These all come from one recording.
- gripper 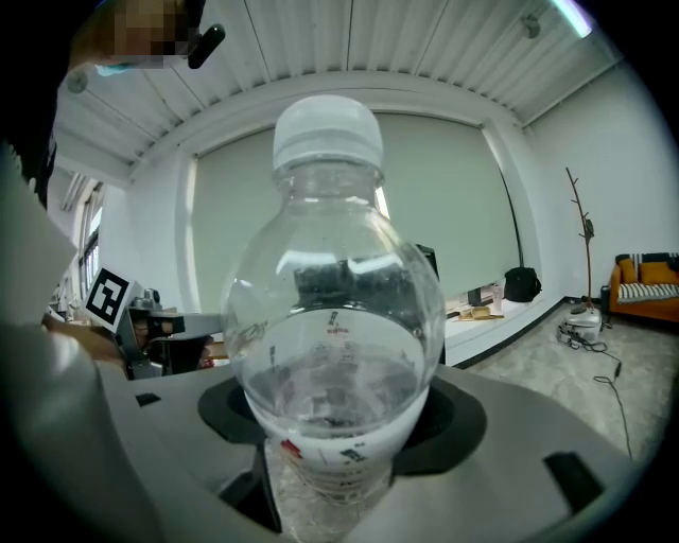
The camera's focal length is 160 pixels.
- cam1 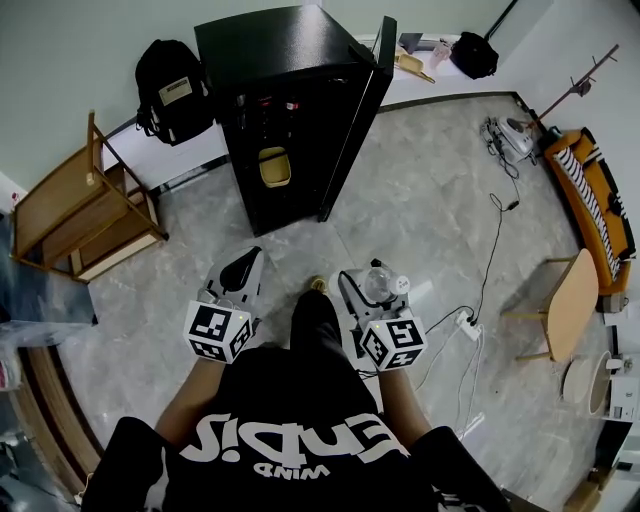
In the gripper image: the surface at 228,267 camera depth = 118.2 centimeters
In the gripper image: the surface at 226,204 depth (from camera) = 117.8 centimeters
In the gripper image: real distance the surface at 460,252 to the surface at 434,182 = 69.5 centimeters
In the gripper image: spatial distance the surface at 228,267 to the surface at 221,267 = 7.7 centimeters
